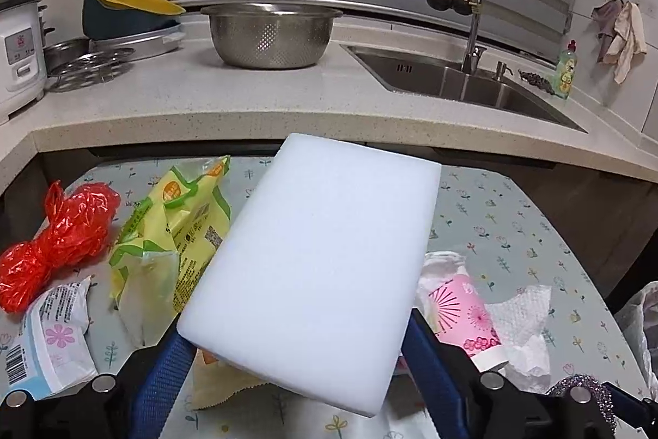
estimated width of the white foam block = 64 mm.
larger camera distance the red bag near [80, 221] or the blue-white packet = The red bag.
far object the white foam block vs the yellow snack bag near [174, 230] = The yellow snack bag.
